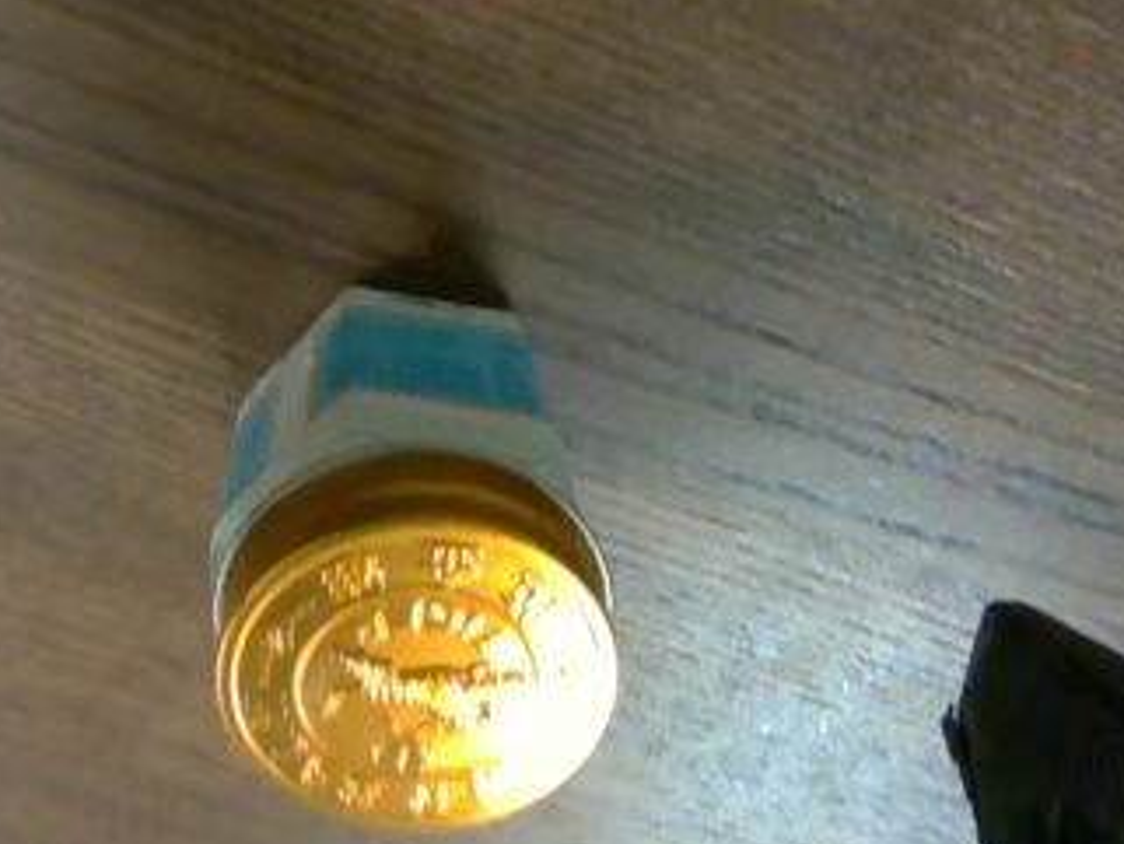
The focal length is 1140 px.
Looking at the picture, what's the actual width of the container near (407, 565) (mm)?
35 mm.
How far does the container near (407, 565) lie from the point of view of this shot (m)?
0.101 m.
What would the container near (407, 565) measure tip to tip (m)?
0.057 m.
